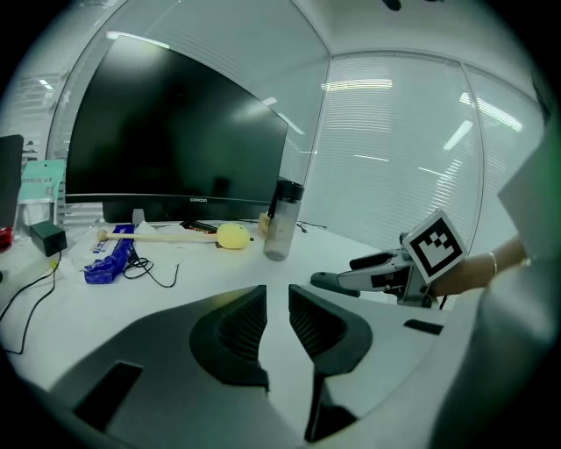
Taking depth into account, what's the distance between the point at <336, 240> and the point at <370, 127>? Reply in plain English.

In the real scene, the point at <336, 240> and the point at <370, 127> are separated by 78.8 centimetres, point to point.

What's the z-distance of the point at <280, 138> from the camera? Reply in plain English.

From the viewpoint of this photo, the point at <280, 138> is 46.4 centimetres away.

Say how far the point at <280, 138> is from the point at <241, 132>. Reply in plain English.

Straight-line distance, the point at <280, 138> to the point at <241, 132>: 18.2 centimetres.

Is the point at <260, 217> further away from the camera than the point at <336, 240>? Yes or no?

no

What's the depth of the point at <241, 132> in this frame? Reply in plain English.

The picture puts the point at <241, 132> at a depth of 33.5 centimetres.

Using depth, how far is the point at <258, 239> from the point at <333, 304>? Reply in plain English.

Between the point at <258, 239> and the point at <333, 304>, the distance is 38.4 centimetres.

